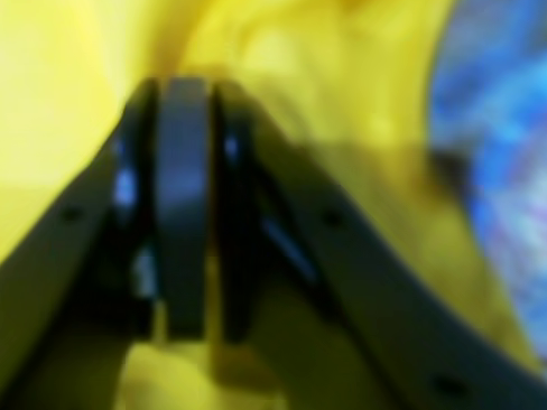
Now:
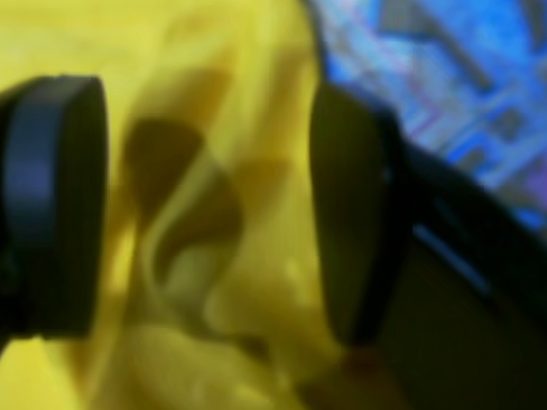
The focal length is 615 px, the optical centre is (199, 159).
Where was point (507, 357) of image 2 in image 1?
on the gripper
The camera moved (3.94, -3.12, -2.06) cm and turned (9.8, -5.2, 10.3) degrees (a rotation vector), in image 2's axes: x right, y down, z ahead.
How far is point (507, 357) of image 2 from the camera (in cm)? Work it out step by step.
In image 1: it moves with the camera, so can't triangulate
Depth by eye ≈ 6.7 cm
